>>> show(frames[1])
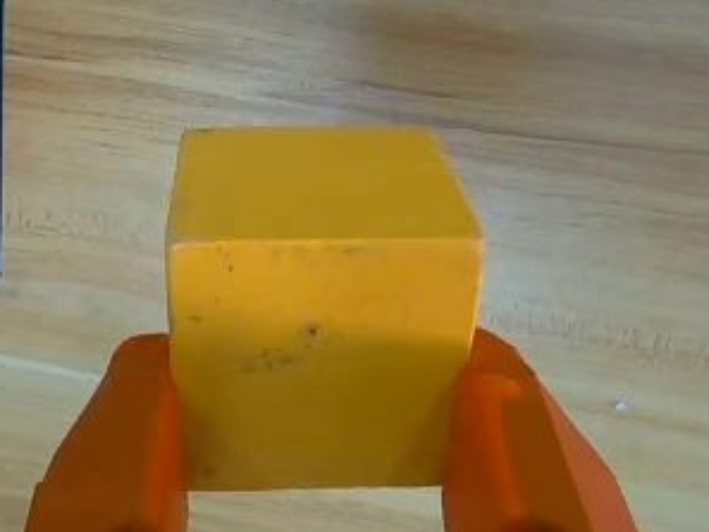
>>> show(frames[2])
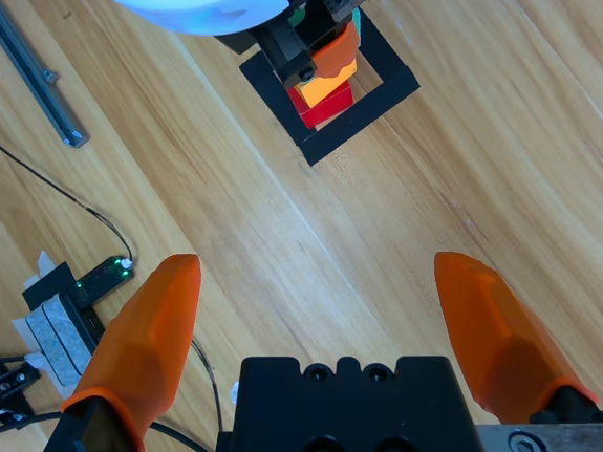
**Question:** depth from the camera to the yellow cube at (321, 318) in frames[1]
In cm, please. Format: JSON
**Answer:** {"answer_cm": 12.3}

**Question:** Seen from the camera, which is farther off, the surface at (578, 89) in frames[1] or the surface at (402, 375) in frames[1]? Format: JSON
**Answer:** {"answer": "surface at (578, 89) in frames[1]"}

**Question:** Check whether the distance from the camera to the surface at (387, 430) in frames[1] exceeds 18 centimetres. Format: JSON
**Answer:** {"answer": false}

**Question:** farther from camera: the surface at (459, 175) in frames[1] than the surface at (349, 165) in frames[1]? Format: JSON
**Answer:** {"answer": true}

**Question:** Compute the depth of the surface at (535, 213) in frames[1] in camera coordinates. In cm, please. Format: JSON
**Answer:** {"answer_cm": 25.4}

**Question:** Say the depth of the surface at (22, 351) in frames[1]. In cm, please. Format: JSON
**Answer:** {"answer_cm": 28.6}

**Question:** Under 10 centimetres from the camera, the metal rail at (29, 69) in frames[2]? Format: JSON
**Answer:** {"answer": false}

